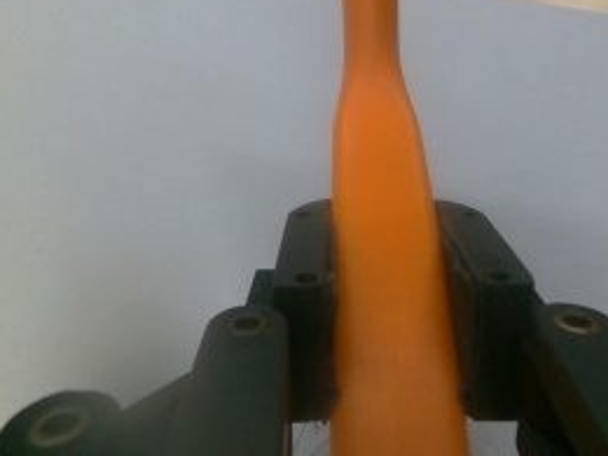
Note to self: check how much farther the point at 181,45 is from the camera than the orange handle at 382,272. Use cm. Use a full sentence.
The distance from the camera to the point at 181,45 minus the distance to the orange handle at 382,272 comes out to 19.6 centimeters.
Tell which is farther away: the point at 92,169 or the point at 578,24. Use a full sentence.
Of the pair the point at 92,169 and the point at 578,24, the one farther out is the point at 578,24.
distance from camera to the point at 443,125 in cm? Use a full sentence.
From the lens, the point at 443,125 is about 23.1 centimeters away.
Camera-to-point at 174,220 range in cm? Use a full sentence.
The range from the camera to the point at 174,220 is 20.7 centimeters.
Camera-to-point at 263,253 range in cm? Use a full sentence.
From where the picture was taken, the point at 263,253 is about 19.3 centimeters away.
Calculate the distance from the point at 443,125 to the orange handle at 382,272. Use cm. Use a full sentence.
A straight line from the point at 443,125 to the orange handle at 382,272 would be 15.8 centimeters long.
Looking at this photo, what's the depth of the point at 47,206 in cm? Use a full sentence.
From the lens, the point at 47,206 is about 21.7 centimeters away.
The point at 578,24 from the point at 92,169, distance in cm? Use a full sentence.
The estimated distance from the point at 92,169 to the point at 578,24 is 26.8 centimeters.
